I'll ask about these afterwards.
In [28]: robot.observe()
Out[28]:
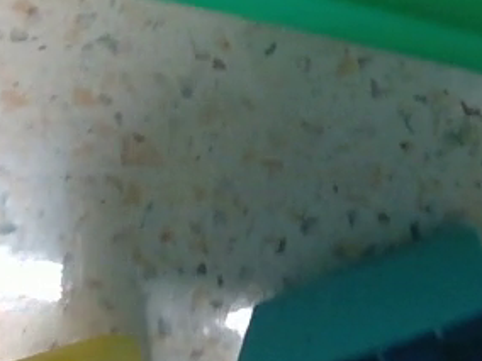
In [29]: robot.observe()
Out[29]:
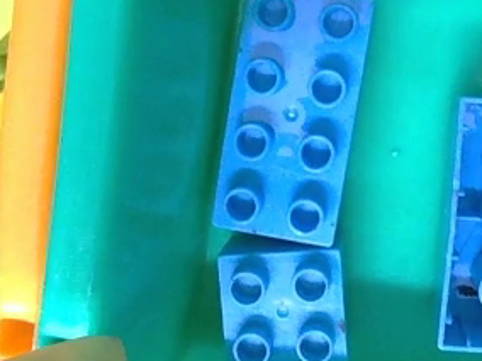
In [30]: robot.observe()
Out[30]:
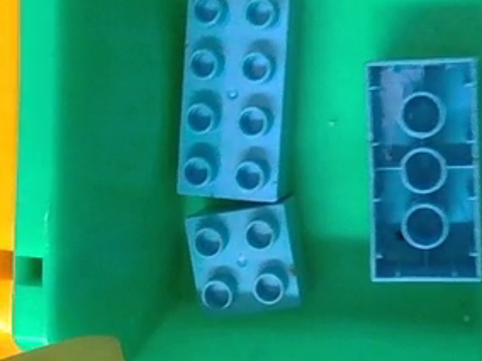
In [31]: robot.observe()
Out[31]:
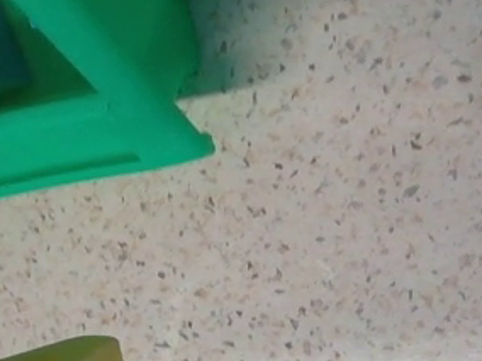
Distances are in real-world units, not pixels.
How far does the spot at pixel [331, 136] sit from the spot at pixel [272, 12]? Approximately 1.5 in
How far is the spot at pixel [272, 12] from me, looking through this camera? Approximately 7.4 in
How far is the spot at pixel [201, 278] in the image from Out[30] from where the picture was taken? Approximately 8.3 in
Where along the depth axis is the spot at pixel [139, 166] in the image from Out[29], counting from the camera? Approximately 5.1 in
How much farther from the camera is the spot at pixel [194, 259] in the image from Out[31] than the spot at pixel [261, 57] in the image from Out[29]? 1.9 in
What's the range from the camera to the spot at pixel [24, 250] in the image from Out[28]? Approximately 4.0 in
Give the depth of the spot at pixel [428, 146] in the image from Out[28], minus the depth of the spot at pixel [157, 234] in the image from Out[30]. -4.6 in
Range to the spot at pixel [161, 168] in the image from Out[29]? Approximately 5.6 in
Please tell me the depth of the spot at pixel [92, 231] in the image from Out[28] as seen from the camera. Approximately 3.9 in
